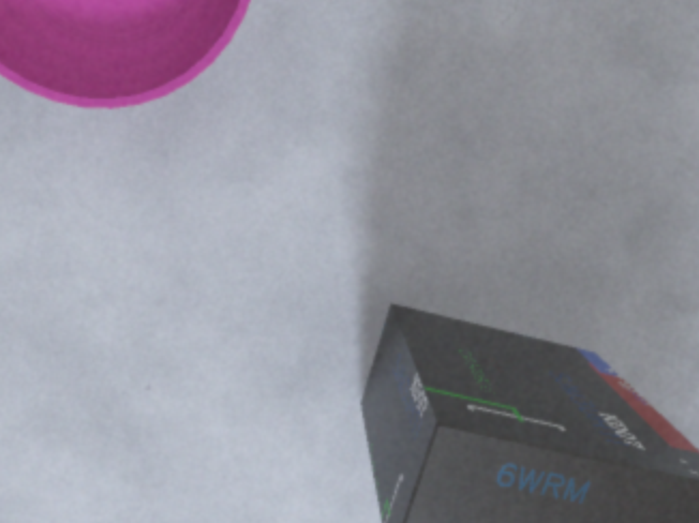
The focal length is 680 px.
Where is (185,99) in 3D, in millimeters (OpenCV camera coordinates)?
(-56, -55, 232)

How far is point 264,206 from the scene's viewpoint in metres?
0.243

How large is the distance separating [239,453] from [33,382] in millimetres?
83

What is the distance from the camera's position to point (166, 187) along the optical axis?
239mm

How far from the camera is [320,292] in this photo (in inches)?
9.95

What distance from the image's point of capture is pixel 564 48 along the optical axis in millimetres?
236

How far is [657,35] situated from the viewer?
23.7 centimetres

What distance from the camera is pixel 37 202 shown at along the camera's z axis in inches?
9.33

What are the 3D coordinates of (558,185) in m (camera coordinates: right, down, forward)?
(0.075, -0.027, 0.248)

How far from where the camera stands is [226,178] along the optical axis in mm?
239

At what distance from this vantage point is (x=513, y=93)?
23.9cm

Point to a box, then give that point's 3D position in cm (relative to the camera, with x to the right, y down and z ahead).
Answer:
(534, 466), at (4.6, 5.1, 17.2)
